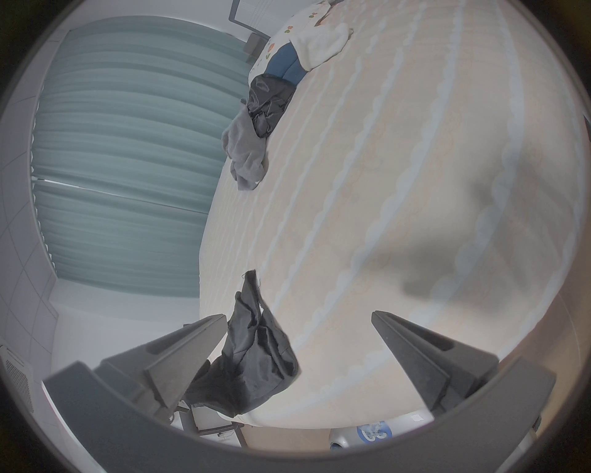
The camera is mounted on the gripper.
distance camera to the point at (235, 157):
14.2 in
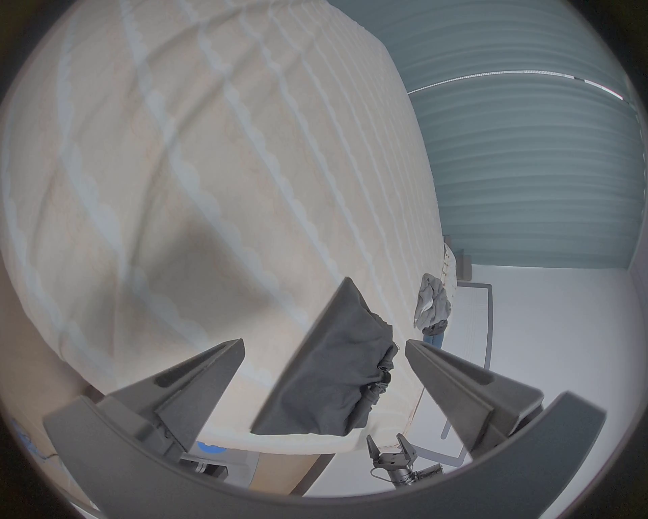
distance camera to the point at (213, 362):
2.5 in
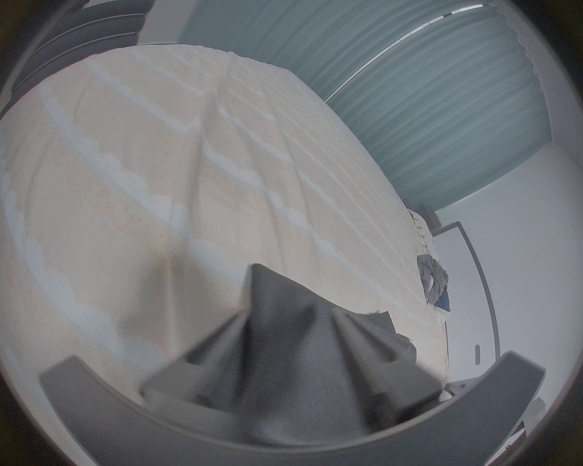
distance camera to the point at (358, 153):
24.9 in
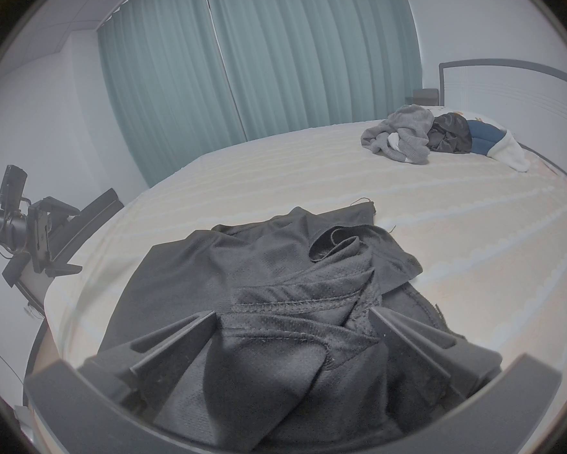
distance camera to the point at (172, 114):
53.1 in
